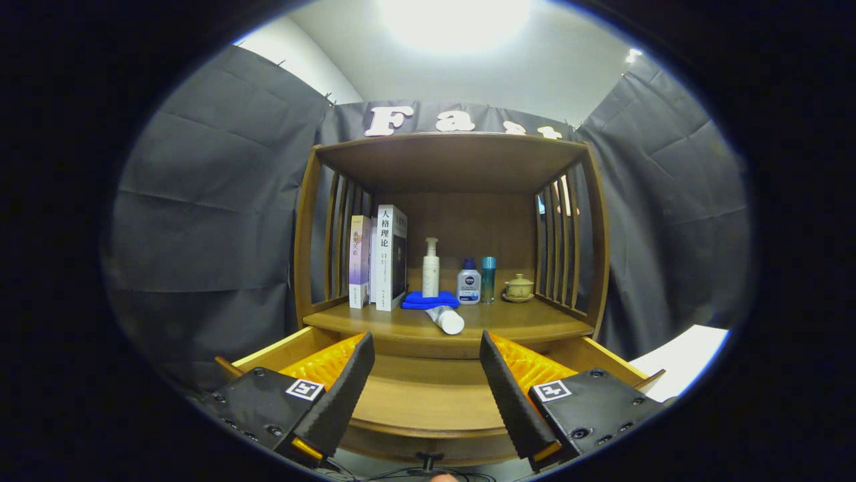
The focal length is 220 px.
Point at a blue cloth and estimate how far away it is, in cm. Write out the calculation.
Position in the image: (423, 303)
Opposite edges: (403, 300), (457, 299)
Span in pixels = sqrt((457 - 403)^2 + (300 - 299)^2) = 54 px
Actual span: about 12.8 cm
Distance from the camera = focal length * actual span / span in pixels = 220 * 12.8 / 54 = 52.1 cm
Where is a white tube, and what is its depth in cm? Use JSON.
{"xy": [447, 319], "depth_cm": 33.2}
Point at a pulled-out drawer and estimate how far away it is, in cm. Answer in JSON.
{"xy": [428, 402], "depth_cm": 25.7}
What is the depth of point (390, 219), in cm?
47.6
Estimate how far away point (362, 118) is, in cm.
97.0
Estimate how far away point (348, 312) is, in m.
0.426
